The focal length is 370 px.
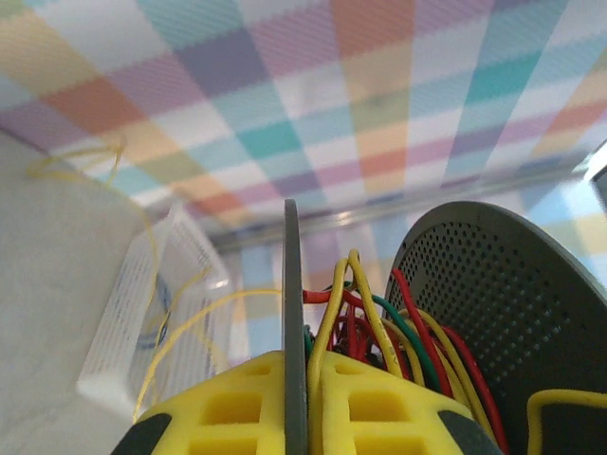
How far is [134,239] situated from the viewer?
25.94 inches

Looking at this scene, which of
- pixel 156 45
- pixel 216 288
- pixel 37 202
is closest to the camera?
pixel 156 45

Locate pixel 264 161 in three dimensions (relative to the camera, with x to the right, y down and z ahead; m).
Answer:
(-0.059, -0.117, 0.653)

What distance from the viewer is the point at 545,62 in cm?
51.2

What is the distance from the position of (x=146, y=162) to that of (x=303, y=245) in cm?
46.7

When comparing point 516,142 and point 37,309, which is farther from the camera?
point 516,142

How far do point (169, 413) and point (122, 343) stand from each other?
1.514 feet

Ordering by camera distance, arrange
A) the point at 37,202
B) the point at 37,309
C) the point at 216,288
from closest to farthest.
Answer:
the point at 37,309, the point at 37,202, the point at 216,288

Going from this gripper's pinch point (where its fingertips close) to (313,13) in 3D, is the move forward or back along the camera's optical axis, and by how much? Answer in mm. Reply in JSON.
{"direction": "forward", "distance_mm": 292}

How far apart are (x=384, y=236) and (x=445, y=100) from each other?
1.358 ft

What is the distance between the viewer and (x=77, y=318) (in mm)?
517

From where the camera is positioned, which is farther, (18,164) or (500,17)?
(18,164)

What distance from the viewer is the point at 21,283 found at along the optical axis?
445 mm

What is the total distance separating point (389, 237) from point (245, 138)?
47.9 centimetres

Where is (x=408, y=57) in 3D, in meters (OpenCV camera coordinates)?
(0.139, -0.216, 0.466)

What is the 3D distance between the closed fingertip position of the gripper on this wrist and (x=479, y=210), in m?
0.078

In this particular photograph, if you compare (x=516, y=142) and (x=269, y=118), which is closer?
(x=269, y=118)

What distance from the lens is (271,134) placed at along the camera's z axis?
580 mm

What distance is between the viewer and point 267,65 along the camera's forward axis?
1.456ft

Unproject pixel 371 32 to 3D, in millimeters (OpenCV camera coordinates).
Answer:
(83, -222, 419)

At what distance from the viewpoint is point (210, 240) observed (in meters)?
0.977

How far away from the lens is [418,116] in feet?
1.946

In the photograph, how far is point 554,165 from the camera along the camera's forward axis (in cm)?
87.4

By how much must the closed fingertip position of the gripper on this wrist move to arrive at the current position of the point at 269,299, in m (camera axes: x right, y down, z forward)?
(-0.072, 0.141, 0.843)

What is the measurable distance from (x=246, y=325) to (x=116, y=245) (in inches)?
16.13

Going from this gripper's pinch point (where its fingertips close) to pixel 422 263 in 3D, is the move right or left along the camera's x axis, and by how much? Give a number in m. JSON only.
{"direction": "right", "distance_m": 0.055}

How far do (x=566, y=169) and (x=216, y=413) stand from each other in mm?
1058
